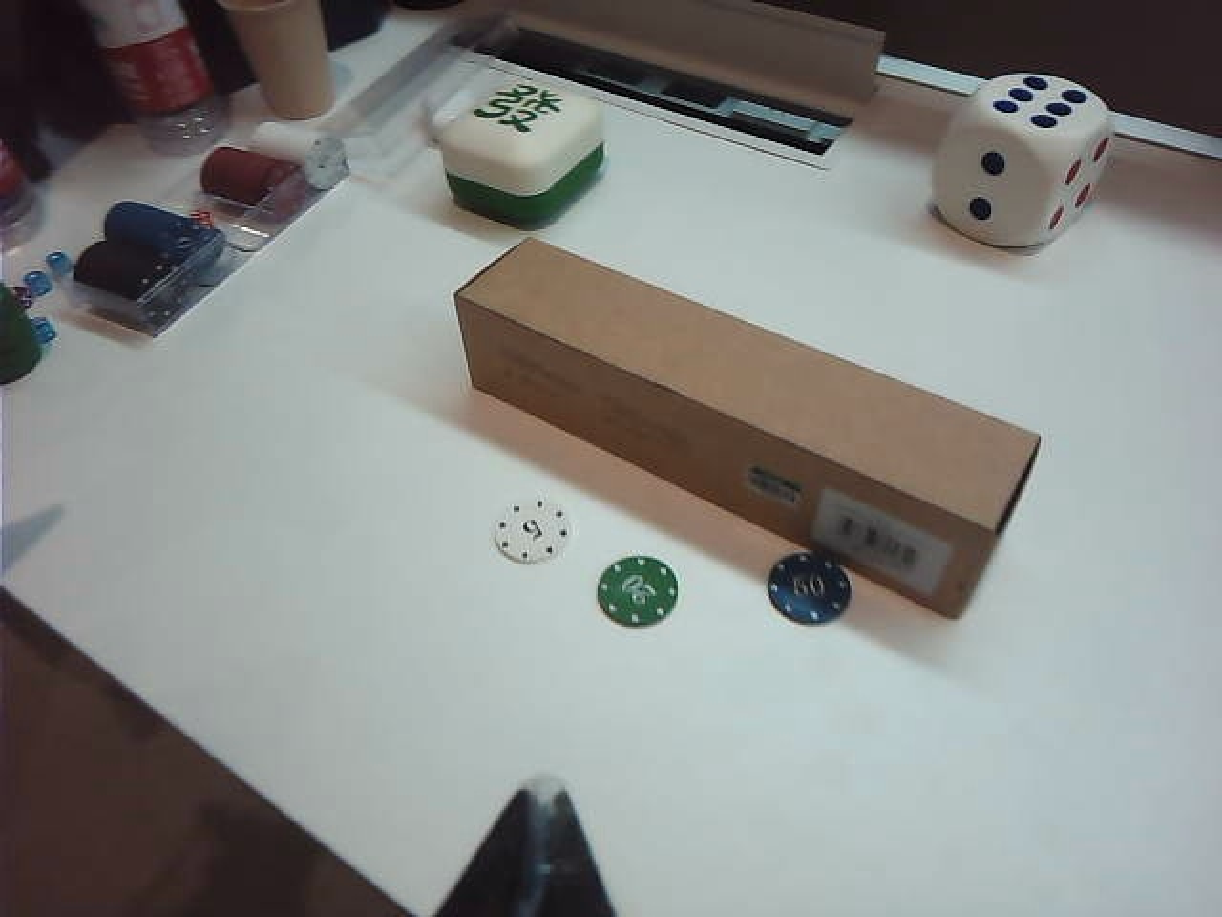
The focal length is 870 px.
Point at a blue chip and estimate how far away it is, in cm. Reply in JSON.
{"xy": [808, 589], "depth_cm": 41.2}
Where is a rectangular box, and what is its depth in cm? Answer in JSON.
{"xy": [747, 417], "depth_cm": 39.7}
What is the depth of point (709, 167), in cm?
65.0
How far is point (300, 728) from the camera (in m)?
0.377
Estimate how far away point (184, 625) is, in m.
0.412
